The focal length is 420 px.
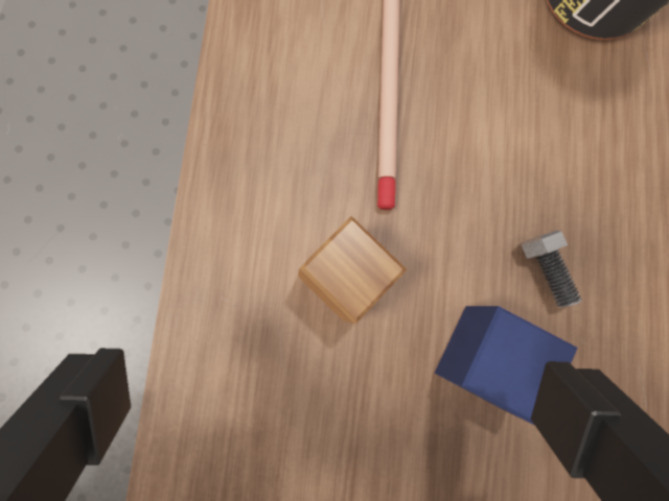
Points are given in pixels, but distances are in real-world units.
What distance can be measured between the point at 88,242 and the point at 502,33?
21.2cm

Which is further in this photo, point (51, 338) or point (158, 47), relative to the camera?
point (158, 47)

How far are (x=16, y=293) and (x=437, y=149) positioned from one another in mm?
193

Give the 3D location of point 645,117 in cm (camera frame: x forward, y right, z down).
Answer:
(20.7, 14.4, -6.2)

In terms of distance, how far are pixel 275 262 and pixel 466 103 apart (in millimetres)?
115

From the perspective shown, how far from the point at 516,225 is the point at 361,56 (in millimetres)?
105

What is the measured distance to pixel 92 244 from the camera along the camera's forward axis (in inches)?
6.85

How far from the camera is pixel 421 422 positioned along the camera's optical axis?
17.8 cm

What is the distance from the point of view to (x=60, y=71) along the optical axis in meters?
0.18

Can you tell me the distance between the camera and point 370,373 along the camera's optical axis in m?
0.18

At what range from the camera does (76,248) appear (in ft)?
0.57

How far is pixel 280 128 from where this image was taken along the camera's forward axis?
0.19 metres

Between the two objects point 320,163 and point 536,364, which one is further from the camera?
point 320,163

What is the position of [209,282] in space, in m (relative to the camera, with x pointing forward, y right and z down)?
(0.177, -0.053, 0.014)

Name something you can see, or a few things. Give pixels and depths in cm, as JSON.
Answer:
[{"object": "bolt", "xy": [553, 266], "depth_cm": 18.2}, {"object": "pen", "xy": [389, 105], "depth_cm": 18.7}, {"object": "block", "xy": [350, 271], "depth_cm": 14.3}]

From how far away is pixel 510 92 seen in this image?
20.2 cm

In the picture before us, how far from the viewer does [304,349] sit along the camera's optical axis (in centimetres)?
17.7
